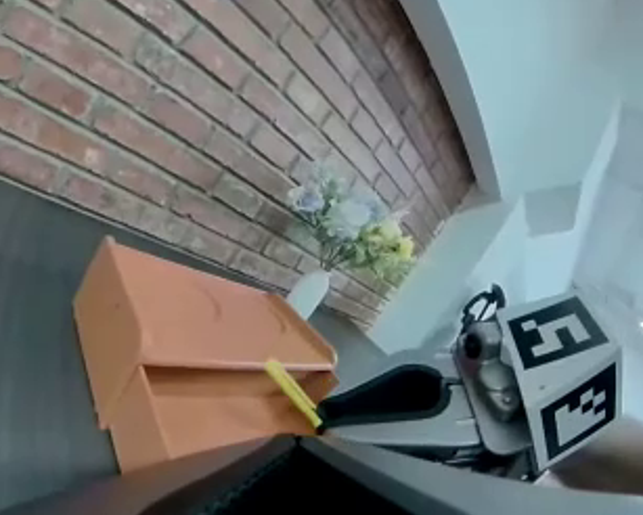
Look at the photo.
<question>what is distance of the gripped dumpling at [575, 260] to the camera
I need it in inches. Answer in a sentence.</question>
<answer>I can't spot any gripped dumpling.</answer>
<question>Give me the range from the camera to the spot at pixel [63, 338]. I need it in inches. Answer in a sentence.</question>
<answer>The depth is 8.1 inches.</answer>
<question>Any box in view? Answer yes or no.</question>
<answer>Yes.</answer>
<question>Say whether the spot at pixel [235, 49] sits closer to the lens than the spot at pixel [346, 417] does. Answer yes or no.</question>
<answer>No.</answer>
